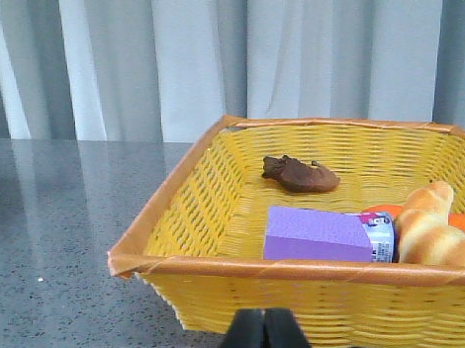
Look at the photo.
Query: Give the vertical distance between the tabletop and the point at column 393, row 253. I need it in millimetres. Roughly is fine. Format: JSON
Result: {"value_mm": 38}
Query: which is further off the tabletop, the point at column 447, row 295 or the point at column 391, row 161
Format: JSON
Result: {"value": "point at column 447, row 295"}
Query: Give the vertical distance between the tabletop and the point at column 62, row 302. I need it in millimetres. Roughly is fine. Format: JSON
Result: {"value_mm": 0}
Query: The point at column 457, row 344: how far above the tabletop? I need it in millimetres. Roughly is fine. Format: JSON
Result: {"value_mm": 19}
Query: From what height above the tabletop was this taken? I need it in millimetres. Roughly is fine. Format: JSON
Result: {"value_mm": 192}
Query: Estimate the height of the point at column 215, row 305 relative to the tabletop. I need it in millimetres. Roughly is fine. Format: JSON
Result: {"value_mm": 47}
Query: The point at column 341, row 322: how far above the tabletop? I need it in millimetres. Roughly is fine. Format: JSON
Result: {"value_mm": 37}
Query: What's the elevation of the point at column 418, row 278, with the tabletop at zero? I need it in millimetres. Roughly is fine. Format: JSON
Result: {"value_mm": 75}
